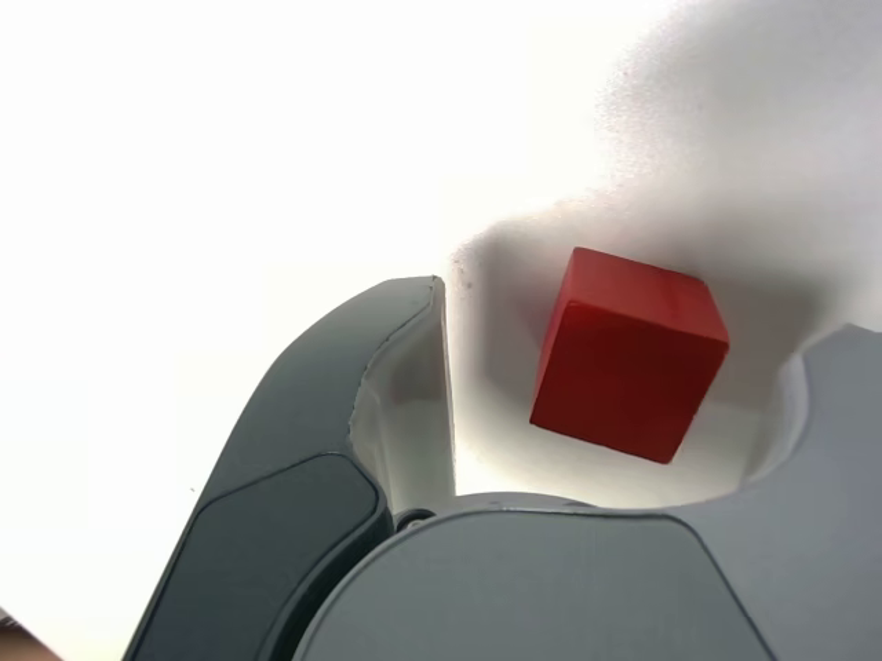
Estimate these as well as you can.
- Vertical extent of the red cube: 4 centimeters
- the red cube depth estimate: 13 centimeters
